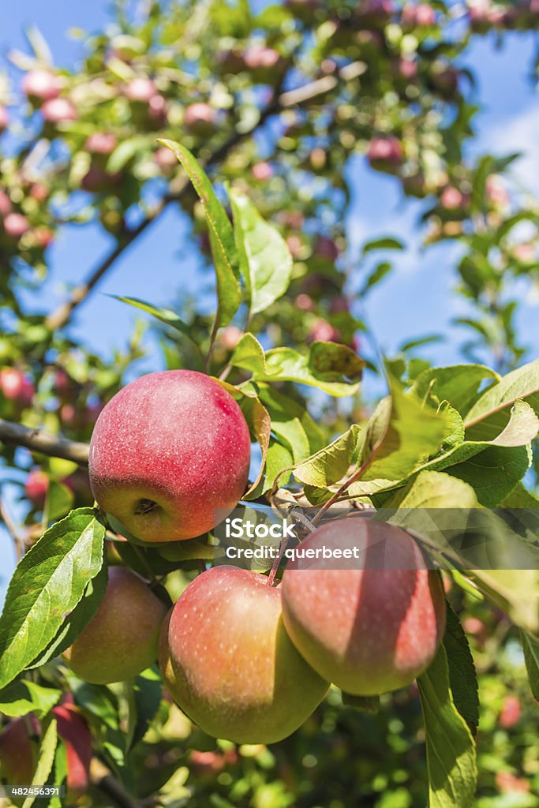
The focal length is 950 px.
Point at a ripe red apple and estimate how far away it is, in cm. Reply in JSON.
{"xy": [364, 607], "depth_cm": 34.4}
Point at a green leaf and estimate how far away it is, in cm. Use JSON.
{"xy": [215, 236], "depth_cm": 47.7}
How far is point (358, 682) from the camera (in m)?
0.344
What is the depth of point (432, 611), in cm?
35.3
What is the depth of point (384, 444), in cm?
35.0
